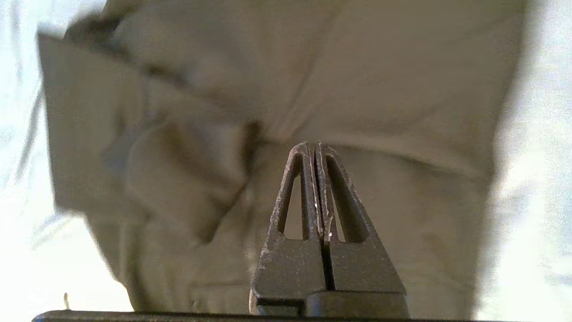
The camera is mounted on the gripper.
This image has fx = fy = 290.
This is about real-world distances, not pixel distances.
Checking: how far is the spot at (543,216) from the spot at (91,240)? approximately 22.0 in
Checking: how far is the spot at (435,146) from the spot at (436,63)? approximately 3.0 in
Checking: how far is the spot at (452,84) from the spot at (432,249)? approximately 6.4 in
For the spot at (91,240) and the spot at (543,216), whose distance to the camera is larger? the spot at (91,240)
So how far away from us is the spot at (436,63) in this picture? approximately 10.1 in
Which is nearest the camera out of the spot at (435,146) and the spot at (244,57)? the spot at (435,146)
